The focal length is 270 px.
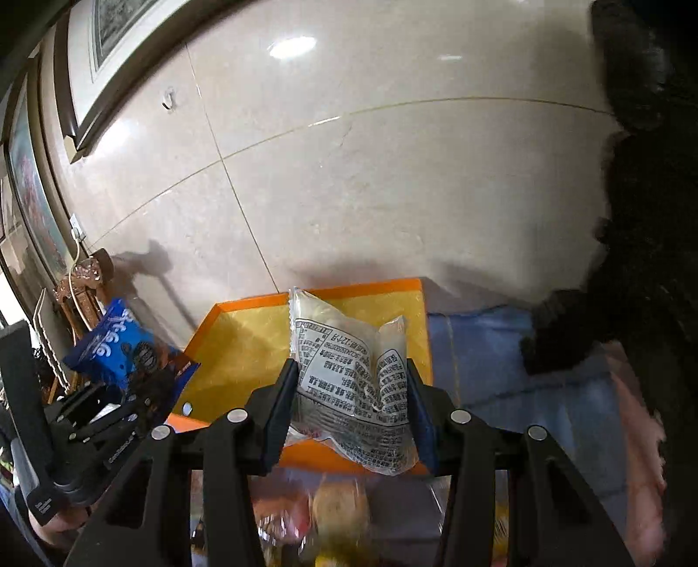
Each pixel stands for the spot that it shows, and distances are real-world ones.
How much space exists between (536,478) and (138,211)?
60.2cm

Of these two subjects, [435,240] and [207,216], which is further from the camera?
[207,216]

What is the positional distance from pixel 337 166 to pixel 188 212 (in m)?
0.257

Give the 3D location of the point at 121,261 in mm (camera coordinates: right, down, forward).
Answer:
(-578, -87, 488)

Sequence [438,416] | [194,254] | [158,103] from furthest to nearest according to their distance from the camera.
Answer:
[194,254], [158,103], [438,416]

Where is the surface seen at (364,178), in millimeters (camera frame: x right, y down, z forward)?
(16, -132, 282)

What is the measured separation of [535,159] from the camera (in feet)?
0.703

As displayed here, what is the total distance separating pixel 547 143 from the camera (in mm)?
197

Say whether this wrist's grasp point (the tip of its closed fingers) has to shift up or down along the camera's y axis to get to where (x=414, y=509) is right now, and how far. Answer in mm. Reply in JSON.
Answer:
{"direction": "down", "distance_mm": 185}

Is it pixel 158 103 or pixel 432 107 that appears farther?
pixel 158 103

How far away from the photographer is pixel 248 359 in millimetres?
423

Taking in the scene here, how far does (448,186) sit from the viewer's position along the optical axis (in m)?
0.265

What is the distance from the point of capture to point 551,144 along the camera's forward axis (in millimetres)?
195

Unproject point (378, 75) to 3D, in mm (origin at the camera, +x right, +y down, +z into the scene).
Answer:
(29, -223, 202)

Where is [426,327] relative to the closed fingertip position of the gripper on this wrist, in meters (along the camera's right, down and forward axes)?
(0.077, -0.004, 0.137)

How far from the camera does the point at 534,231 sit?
0.876 ft

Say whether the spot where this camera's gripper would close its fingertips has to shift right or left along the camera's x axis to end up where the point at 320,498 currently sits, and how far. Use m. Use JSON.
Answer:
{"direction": "left", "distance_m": 0.030}

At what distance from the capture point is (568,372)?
0.267m

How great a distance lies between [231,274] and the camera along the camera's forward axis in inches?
16.71

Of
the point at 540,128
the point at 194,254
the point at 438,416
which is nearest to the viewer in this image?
the point at 438,416

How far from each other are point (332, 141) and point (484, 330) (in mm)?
323

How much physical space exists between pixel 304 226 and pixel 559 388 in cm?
40.3

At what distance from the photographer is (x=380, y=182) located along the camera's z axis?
0.282 meters

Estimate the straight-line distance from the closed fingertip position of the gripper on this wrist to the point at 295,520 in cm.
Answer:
19.1

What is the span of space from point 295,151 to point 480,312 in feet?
1.077

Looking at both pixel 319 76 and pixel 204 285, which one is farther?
pixel 204 285

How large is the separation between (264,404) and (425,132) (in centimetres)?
27.6
